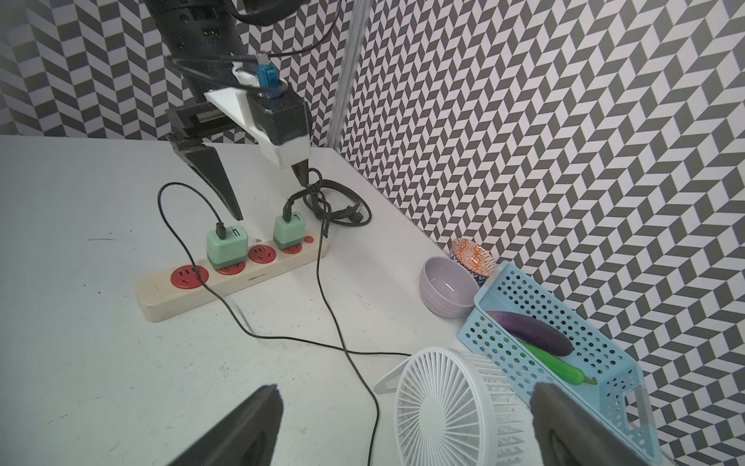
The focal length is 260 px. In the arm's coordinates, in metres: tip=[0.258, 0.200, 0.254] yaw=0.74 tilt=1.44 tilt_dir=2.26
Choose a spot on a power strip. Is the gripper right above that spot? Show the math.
Power strip: at (249, 278)
Where the gripper would land: below the image
Error right in the image ≈ -0.130 m
Error up in the image ≈ 0.226 m
Image right, in the arm's axes = (cos(yaw), sin(yaw)) = (cos(0.74), sin(0.74)) = (0.738, 0.674)
Image up, in the arm's axes = (-sin(yaw), cos(yaw)) = (-0.674, 0.738)
Move = error right * image right + error up * image up = -0.130 * (0.738, 0.674) + 0.226 * (-0.674, 0.738) = (-0.248, 0.079) m
New position = tip + move = (0.258, 0.200) + (-0.248, 0.079) = (0.010, 0.279) m
Distance to move = sqrt((-0.248)^2 + 0.079^2) = 0.260 m
Lined up (within 0.02 m)? 0.260 >= 0.02, so no
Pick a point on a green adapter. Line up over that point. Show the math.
Green adapter: at (226, 246)
Where the gripper would land: below the image
Error right in the image ≈ -0.163 m
Error up in the image ≈ 0.226 m
Image right, in the arm's axes = (cos(yaw), sin(yaw)) = (cos(0.74), sin(0.74)) = (0.738, 0.674)
Image up, in the arm's axes = (-sin(yaw), cos(yaw)) = (-0.674, 0.738)
Move = error right * image right + error up * image up = -0.163 * (0.738, 0.674) + 0.226 * (-0.674, 0.738) = (-0.273, 0.057) m
New position = tip + move = (0.258, 0.200) + (-0.273, 0.057) = (-0.015, 0.257) m
Distance to move = sqrt((-0.273)^2 + 0.057^2) = 0.279 m
Lined up to begin with (within 0.02 m)? 0.279 >= 0.02, so no
